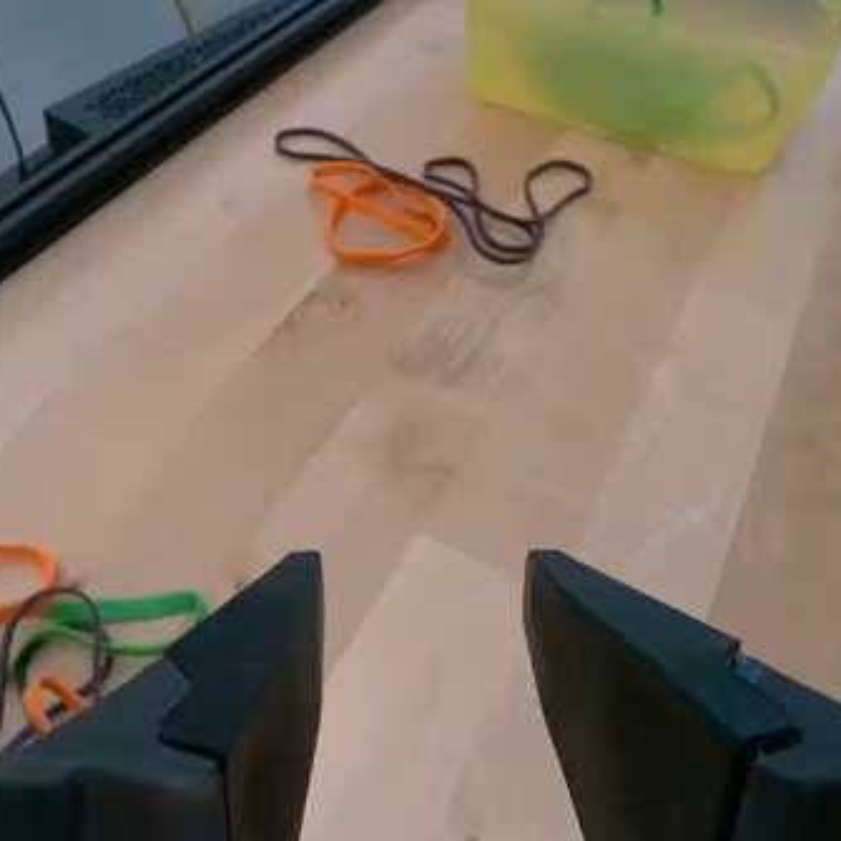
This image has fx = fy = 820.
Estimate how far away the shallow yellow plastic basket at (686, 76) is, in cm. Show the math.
Physical size ≈ 17.4 cm
Edge pixels: (470, 86), (822, 86)
Apparent size = 822 − 470 = 352 px
Distance = focal length × physical size ÷ apparent size = 820 × 17.4 ÷ 352 = 40.5 cm
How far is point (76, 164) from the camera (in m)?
0.367
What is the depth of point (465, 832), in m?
0.217
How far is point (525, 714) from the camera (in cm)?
23.8
